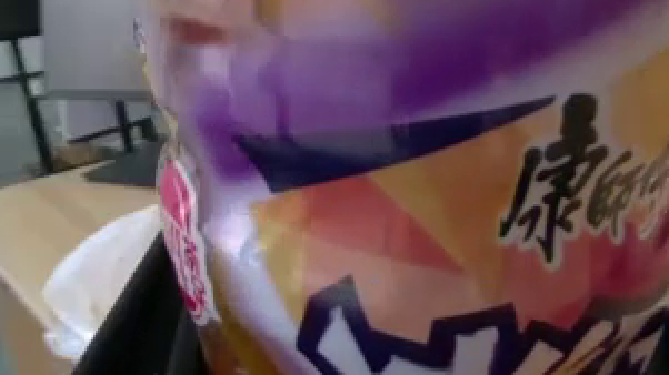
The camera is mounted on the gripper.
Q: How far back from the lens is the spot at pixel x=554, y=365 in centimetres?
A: 7.1
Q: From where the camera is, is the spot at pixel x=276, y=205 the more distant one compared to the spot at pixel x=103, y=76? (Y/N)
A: N.
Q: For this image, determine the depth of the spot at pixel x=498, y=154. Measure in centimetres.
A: 6.0
